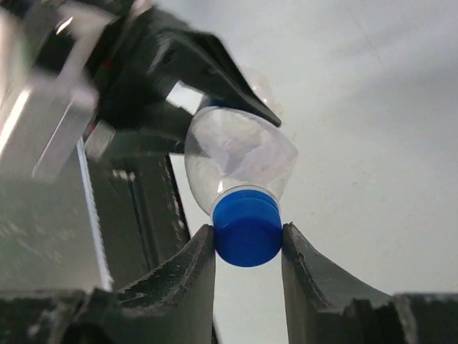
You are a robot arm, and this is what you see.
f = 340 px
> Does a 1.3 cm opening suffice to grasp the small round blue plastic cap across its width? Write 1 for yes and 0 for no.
0
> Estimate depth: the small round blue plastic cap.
13.0 cm.
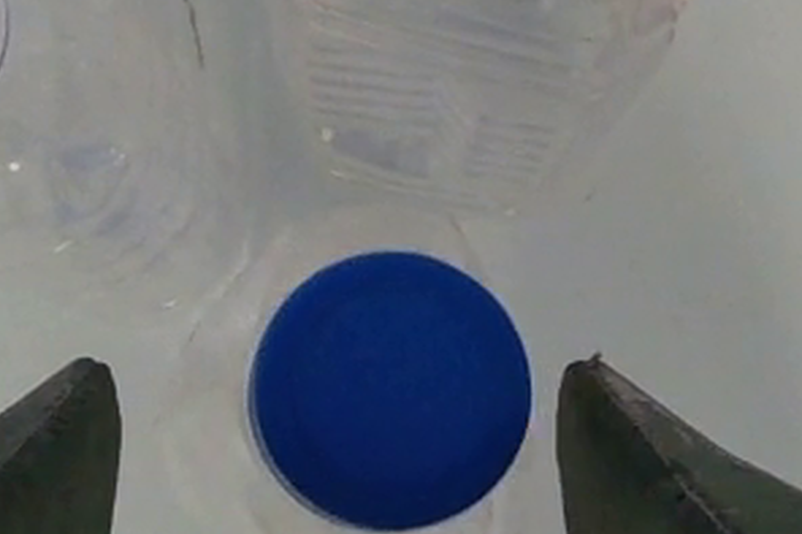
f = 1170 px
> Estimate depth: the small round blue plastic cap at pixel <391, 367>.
12.2 cm.
